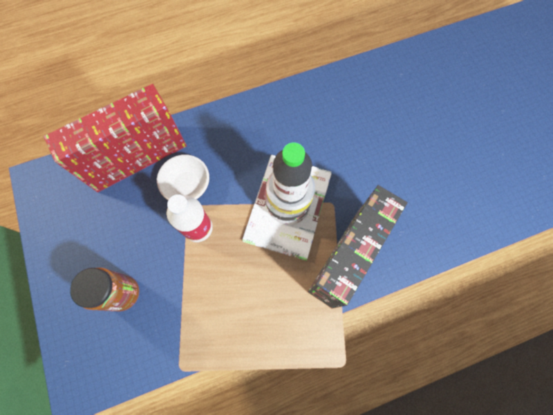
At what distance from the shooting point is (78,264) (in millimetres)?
702

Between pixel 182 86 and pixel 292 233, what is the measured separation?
1195mm

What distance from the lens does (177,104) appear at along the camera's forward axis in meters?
1.61

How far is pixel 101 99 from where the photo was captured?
1.61 metres

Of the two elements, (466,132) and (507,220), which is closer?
(507,220)

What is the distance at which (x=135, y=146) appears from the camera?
682 millimetres

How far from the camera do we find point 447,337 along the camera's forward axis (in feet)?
4.31

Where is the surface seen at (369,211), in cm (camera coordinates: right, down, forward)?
(14.7, 0.6, 56.9)

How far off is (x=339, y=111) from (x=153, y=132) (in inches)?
15.66

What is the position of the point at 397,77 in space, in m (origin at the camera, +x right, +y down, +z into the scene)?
(0.277, -0.298, 0.830)

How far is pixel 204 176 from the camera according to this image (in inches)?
29.05

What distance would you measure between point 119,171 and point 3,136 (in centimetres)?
122.2

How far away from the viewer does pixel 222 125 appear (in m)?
0.79

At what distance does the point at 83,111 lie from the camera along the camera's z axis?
1595 millimetres

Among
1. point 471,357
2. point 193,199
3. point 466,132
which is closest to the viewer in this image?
point 193,199

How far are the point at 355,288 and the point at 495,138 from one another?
0.51 metres

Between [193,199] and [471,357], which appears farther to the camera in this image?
[471,357]

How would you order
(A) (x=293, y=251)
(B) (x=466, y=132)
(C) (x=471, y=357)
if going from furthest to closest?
(C) (x=471, y=357)
(B) (x=466, y=132)
(A) (x=293, y=251)

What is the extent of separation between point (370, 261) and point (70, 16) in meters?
1.94

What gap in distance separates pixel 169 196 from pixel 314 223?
0.972 ft

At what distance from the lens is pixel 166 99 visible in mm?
1613

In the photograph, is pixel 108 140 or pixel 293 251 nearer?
pixel 108 140

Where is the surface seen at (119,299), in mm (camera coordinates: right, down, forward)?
(-263, 155, 604)
